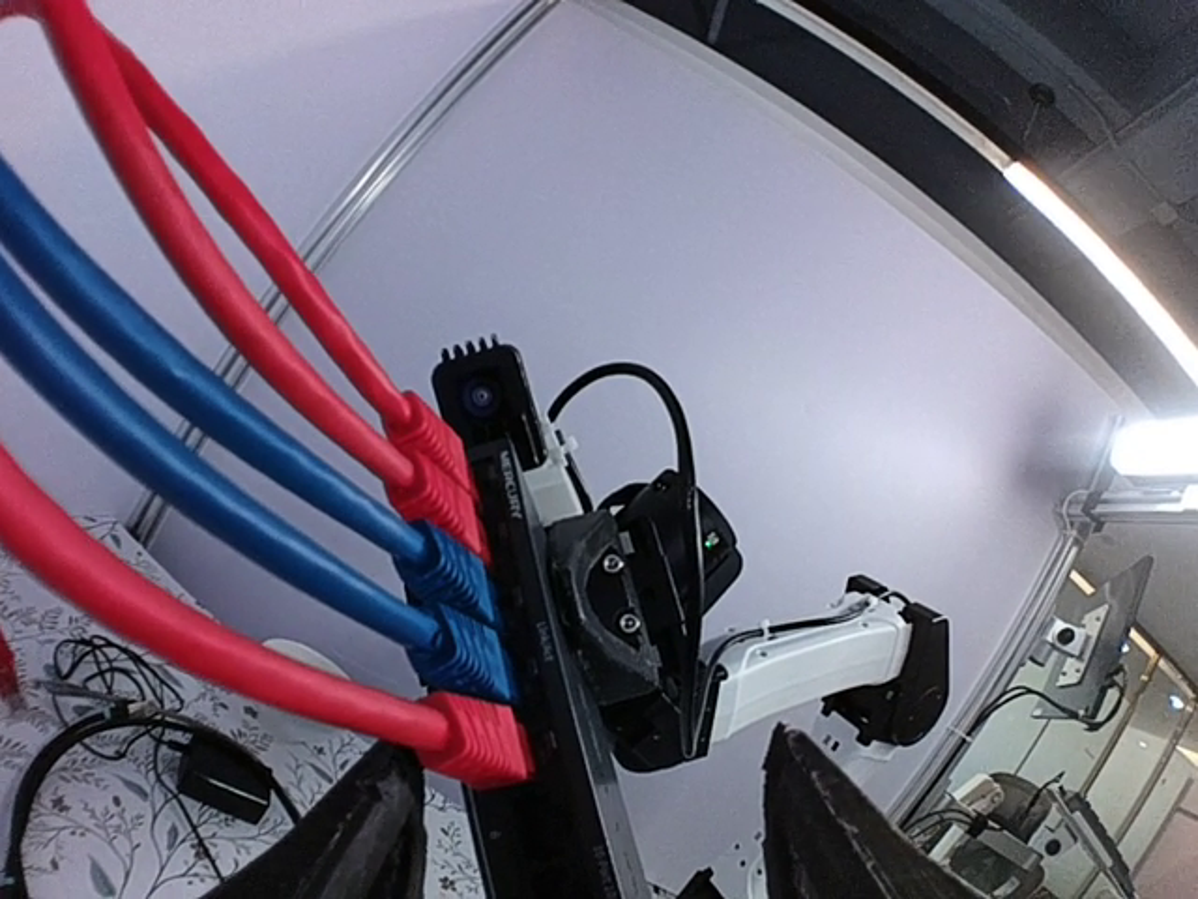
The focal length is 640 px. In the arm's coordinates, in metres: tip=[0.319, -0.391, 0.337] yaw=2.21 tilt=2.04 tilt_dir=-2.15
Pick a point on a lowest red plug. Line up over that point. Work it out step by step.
Lowest red plug: pixel (472, 738)
Going straight down, the gripper lands at: (495, 887)
Offset right in the image ≈ -0.019 m
Offset up in the image ≈ -0.015 m, after correcting for the viewing angle (in raw pixels, the point is above the landing spot)
Image right, in the arm's axes = (cos(yaw), sin(yaw)) = (cos(2.21), sin(2.21)) = (-0.597, 0.803)
Image up, in the arm's axes = (-sin(yaw), cos(yaw)) = (-0.803, -0.597)
Move = offset right · image right + offset up · image up = -0.019 · (-0.597, 0.803) + (-0.015) · (-0.803, -0.597) = (0.023, -0.006) m
New position = tip + move = (0.319, -0.391) + (0.023, -0.006) = (0.342, -0.397) m
Length of the move = √(0.023² + (-0.006)²) = 0.024 m
Lined up before moving (within 0.02 m)? 0.024 ≥ 0.02, so no
